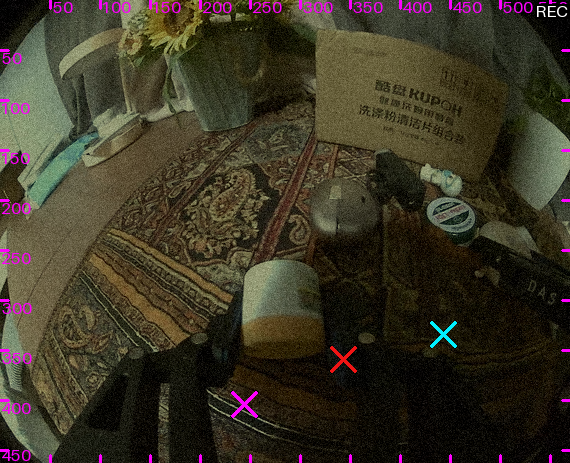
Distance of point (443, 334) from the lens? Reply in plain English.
The estimated depth of point (443, 334) from the camera is 9.9 cm.
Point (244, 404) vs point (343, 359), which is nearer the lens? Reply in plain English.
In the depth comparison of point (244, 404) and point (343, 359), the closer one is point (343, 359).
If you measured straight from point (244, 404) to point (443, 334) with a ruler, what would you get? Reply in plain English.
The segment joining point (244, 404) and point (443, 334) has a length of 12.3 cm.
